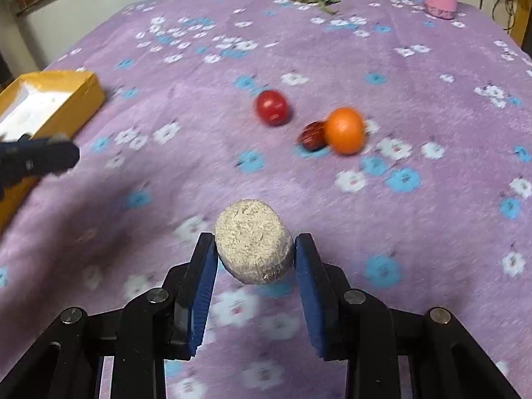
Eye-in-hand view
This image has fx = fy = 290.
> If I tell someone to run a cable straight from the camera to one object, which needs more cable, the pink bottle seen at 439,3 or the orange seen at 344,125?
the pink bottle
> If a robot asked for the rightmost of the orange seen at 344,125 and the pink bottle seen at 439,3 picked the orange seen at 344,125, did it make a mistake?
yes
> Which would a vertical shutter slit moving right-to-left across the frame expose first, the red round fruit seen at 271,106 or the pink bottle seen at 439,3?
the pink bottle
